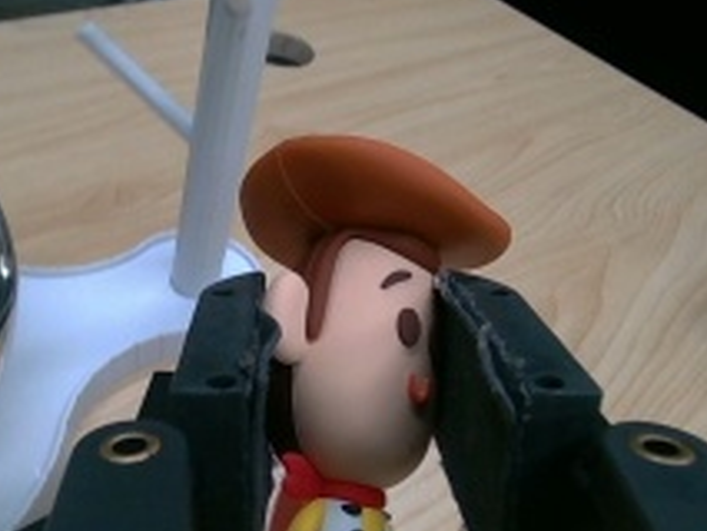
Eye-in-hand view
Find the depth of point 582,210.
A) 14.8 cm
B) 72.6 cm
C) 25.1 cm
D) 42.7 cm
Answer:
D
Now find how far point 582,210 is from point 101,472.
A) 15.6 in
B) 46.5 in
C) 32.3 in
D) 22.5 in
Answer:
A
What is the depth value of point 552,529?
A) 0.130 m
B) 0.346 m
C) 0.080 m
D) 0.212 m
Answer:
C
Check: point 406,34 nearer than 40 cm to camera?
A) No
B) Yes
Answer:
A
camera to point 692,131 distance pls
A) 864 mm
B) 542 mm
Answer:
B
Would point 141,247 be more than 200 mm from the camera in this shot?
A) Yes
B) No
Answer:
A
